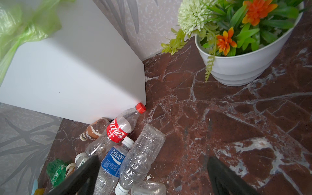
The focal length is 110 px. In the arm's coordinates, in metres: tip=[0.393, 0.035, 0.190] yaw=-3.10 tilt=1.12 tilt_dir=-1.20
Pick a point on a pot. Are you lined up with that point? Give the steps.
Pot: at (244, 67)
Where the gripper would land if it went straight down: (199, 166)
Error right in the image ≈ 0.115 m
Error up in the image ≈ 0.121 m
Image right, in the arm's axes = (cos(yaw), sin(yaw)) = (cos(-3.10), sin(-3.10)) = (-0.999, -0.042)
Image up, in the arm's axes = (-sin(yaw), cos(yaw)) = (0.042, -0.999)
Move = error right * image right + error up * image up = 0.115 * (-0.999, -0.042) + 0.121 * (0.042, -0.999) = (-0.110, -0.126) m
New position = tip + move = (0.393, 0.035) + (-0.110, -0.126) = (0.283, -0.091) m
Distance to move = sqrt((-0.110)^2 + (-0.126)^2) = 0.167 m
Lined up (within 0.02 m)? 0.167 >= 0.02, so no
